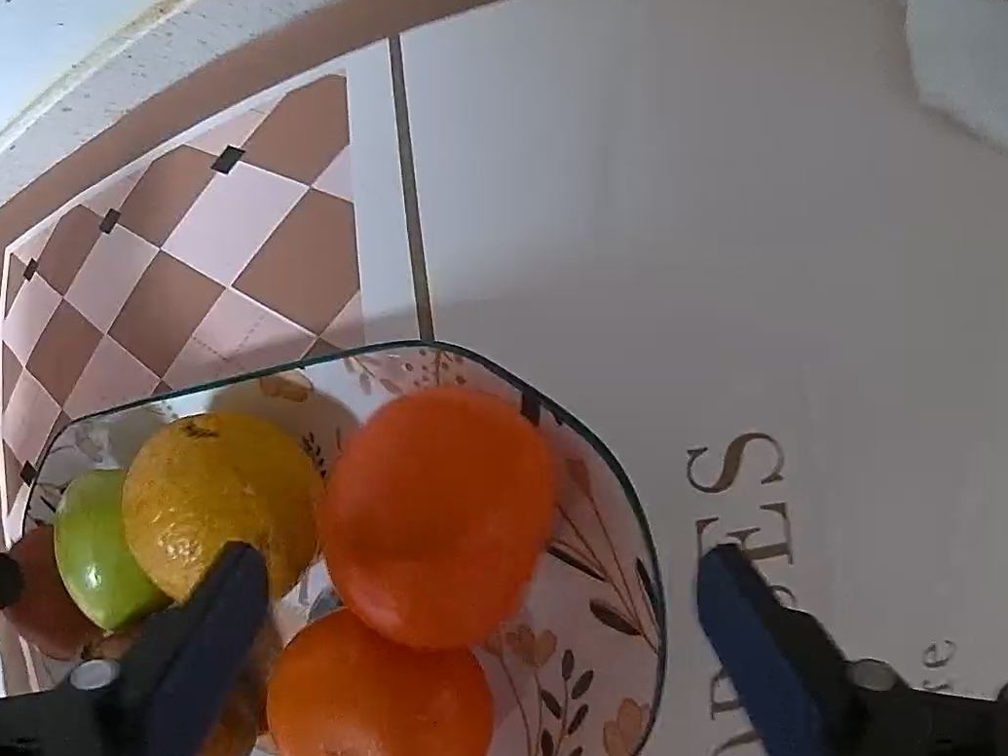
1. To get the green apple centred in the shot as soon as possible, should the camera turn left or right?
left
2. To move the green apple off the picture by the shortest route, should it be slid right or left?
left
